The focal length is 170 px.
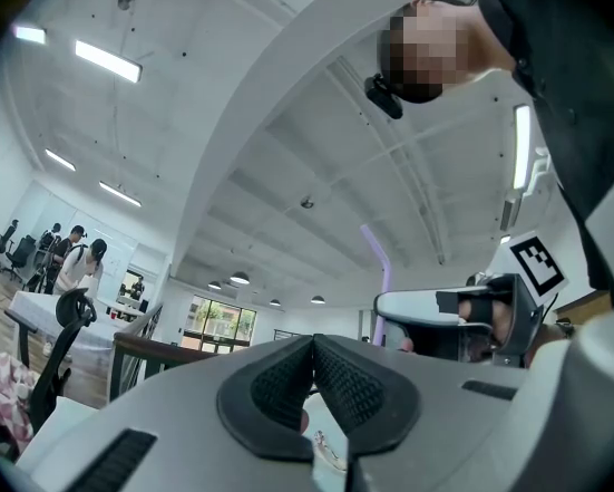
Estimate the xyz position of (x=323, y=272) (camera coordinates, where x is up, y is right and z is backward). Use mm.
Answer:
(-1056, 658, -6527)

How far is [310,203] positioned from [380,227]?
217.5cm

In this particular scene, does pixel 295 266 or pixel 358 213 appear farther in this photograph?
pixel 295 266

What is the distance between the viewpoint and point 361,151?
2.270 m

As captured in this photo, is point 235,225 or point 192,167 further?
point 235,225

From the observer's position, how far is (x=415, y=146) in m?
1.859

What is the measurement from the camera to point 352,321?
6.022 m

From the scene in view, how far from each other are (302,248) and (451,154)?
14.542 feet

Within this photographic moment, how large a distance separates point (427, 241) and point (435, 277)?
1.595 metres

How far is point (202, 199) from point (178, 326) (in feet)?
23.347

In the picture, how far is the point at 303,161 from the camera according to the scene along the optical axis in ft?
8.117

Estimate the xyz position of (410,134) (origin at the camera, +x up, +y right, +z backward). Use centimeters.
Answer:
(144.8, 130.0, -172.8)

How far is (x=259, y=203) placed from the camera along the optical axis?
3.753 meters

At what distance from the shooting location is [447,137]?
164.5cm

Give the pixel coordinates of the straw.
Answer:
(387, 275)

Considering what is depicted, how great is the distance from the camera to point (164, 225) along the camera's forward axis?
13.965 feet

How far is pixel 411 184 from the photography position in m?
2.393

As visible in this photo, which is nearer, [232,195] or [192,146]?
[192,146]
